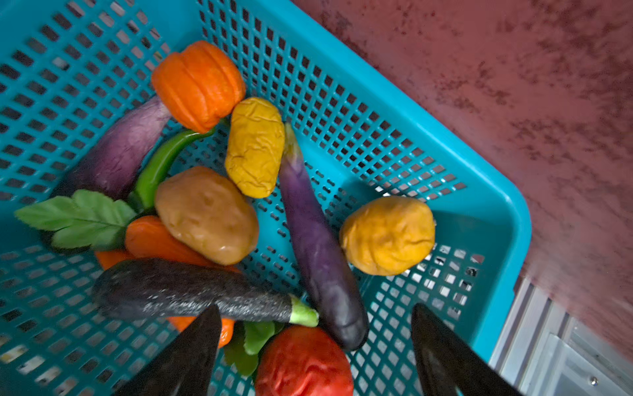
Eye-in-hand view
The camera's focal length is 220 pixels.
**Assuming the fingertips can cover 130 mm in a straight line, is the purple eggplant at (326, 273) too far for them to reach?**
no

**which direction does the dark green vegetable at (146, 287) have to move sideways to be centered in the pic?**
right

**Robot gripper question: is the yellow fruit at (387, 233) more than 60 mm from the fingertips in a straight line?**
yes

